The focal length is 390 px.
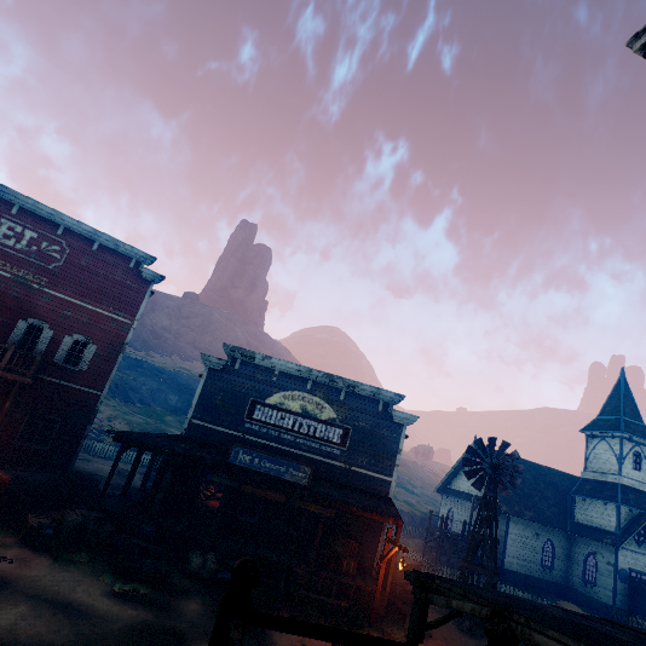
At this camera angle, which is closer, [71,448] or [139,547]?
[139,547]

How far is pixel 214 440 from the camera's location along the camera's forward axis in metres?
17.6

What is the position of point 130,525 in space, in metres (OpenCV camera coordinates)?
(-7.15, 7.52, 13.97)

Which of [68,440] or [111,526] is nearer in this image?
[111,526]

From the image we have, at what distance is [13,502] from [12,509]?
0.78ft

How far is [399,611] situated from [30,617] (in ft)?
42.7

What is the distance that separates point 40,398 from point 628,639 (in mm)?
22163

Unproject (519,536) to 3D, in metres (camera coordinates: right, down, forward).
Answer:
(15.80, 17.26, 30.90)

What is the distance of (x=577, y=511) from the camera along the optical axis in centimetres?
3226

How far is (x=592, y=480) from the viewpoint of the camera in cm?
3230

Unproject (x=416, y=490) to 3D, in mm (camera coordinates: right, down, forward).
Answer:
(15116, 27258, 62074)

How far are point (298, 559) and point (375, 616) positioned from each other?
3.60 m

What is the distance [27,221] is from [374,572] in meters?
23.2

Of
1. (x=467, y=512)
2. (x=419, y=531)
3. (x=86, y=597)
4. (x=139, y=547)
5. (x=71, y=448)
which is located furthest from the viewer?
(x=419, y=531)

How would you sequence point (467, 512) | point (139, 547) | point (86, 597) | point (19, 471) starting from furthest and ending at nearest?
point (467, 512)
point (19, 471)
point (139, 547)
point (86, 597)

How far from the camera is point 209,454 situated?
16.1 metres

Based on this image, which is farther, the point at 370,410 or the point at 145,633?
the point at 370,410

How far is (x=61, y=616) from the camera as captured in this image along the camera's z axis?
8.87 m

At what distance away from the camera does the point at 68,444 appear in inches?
735

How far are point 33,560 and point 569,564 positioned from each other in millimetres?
37229

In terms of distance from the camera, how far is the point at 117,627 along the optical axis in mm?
9112

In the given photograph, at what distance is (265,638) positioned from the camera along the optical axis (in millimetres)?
10688

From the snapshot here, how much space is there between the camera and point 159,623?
32.2 feet
